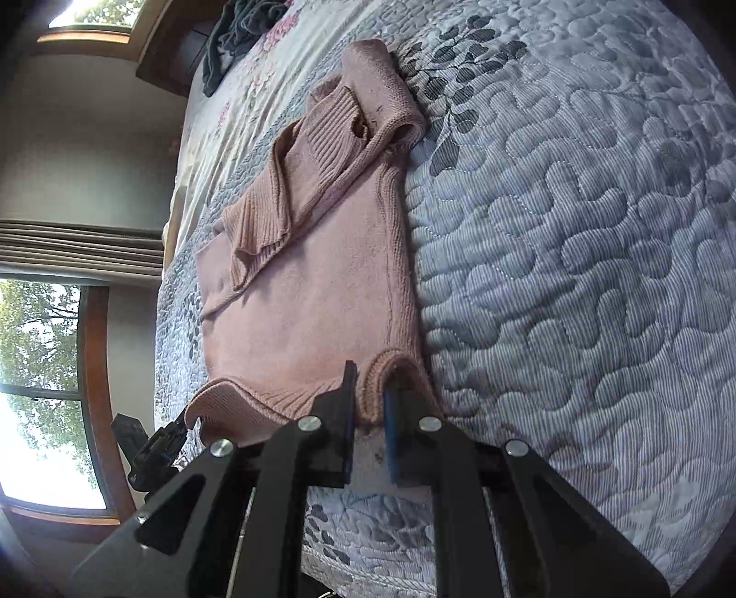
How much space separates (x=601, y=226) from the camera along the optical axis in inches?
3.75

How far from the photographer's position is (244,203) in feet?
1.168

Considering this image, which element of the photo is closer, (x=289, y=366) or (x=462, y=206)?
(x=462, y=206)

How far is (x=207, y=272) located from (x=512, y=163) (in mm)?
524

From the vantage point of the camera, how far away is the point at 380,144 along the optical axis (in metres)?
0.193

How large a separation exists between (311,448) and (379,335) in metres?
0.118

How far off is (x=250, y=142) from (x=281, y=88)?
0.416 feet

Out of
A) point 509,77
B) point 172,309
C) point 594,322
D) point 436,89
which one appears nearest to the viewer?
point 594,322

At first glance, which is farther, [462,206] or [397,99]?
[397,99]

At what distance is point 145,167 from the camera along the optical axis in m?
1.331

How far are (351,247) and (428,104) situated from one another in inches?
5.20

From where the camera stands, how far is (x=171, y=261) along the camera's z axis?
0.790 m

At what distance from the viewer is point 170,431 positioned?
1.100 ft

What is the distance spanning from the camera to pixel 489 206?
137 millimetres

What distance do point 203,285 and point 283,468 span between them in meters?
0.537

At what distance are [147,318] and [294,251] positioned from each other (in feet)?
4.679

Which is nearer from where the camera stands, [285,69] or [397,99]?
[397,99]

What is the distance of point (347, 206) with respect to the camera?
23.3 centimetres

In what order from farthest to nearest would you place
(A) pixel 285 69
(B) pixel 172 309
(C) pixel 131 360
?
(C) pixel 131 360 > (B) pixel 172 309 > (A) pixel 285 69

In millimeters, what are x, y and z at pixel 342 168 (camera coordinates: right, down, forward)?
(-23, -115, 229)

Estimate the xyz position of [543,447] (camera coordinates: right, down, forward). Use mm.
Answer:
(89, 75, 108)

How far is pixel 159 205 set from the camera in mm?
1358

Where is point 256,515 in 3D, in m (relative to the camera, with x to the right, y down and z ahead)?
(-0.023, 0.044, 0.041)
